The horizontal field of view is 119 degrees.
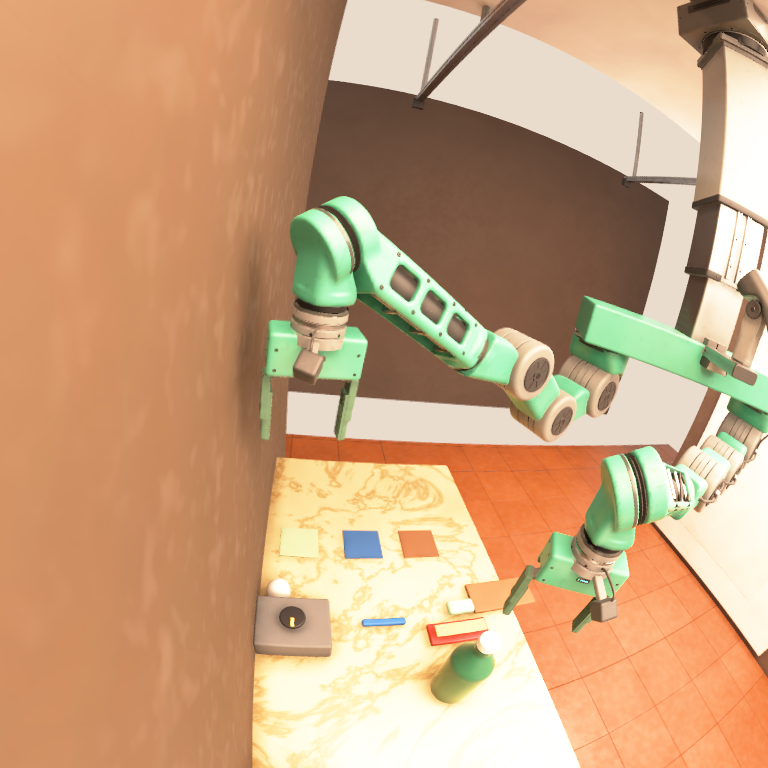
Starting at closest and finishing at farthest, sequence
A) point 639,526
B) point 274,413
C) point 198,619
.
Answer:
point 198,619 → point 274,413 → point 639,526

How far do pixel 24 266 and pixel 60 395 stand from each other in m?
0.04

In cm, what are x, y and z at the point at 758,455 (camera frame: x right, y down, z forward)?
(232.8, 44.5, 142.0)

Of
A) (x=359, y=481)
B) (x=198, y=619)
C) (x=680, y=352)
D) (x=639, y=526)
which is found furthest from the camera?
(x=639, y=526)

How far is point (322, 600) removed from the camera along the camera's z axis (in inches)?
24.26

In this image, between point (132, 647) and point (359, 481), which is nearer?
point (132, 647)

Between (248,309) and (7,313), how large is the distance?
0.38 m

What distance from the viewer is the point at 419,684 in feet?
1.69

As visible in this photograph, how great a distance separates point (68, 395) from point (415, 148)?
320.5 centimetres

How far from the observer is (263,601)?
0.58m

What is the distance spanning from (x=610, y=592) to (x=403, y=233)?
117.78 inches

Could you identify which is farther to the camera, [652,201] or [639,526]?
[652,201]

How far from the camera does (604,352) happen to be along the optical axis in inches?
26.39

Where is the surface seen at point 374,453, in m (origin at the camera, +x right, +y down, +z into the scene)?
(-0.071, 0.517, 2.717)

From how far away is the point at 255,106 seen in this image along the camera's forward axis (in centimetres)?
25.3

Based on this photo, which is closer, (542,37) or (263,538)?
(263,538)

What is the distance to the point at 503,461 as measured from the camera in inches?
113.11

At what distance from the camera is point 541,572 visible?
37.9 centimetres

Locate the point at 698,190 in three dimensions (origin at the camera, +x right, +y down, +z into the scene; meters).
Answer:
(0.716, -0.440, 0.541)

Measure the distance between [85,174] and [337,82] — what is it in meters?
3.24

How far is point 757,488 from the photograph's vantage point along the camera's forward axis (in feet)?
4.54

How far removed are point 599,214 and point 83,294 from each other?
4091 mm

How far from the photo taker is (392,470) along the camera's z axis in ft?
3.68
